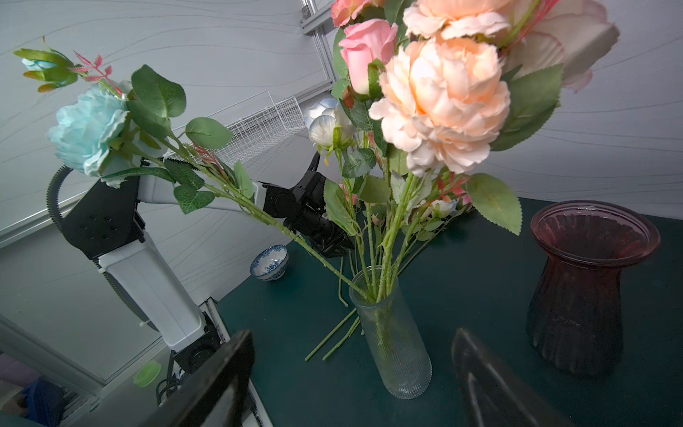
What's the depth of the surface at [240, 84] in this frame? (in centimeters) Approximately 74.1 centimeters.
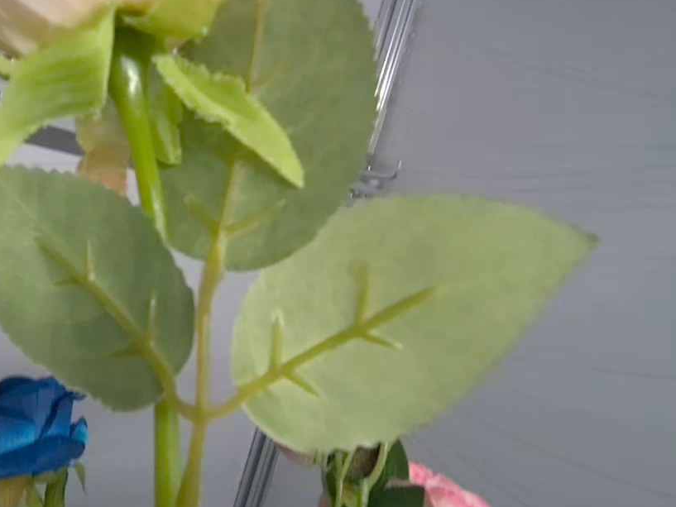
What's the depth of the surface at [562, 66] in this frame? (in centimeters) Approximately 65.0 centimeters.
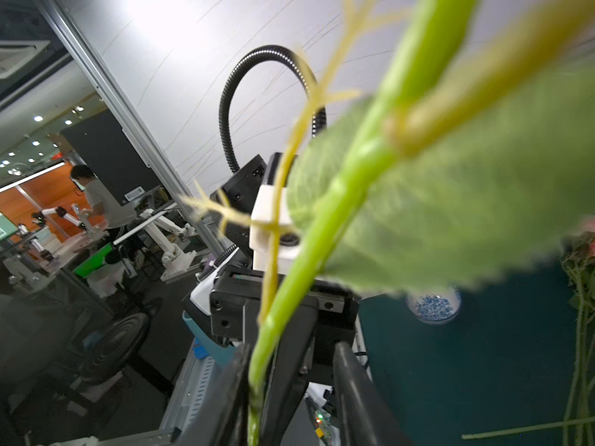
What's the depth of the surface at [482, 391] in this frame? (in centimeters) Approximately 48.5 centimeters.
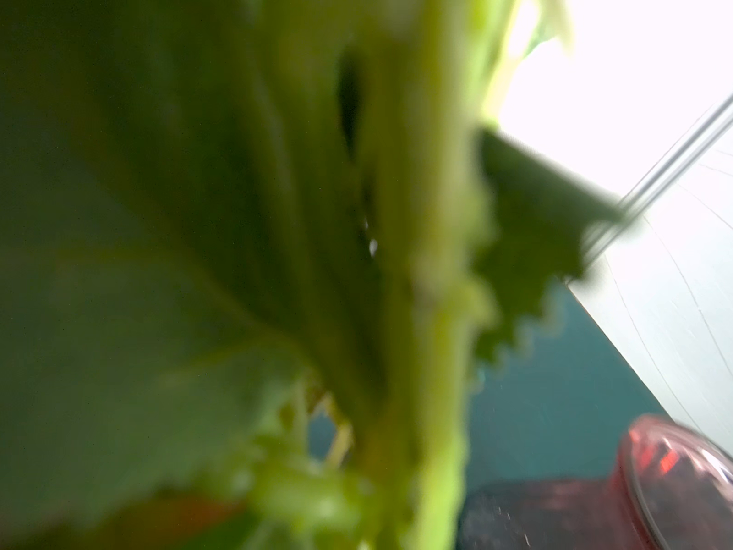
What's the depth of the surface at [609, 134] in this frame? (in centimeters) Approximately 44.8 centimeters.
